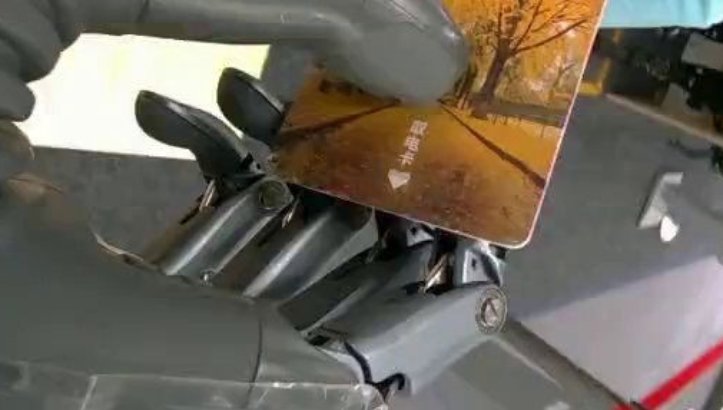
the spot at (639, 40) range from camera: 2.19 metres
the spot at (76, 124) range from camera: 0.53 metres
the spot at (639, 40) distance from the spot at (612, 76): 0.19 metres
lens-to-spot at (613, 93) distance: 2.38 metres
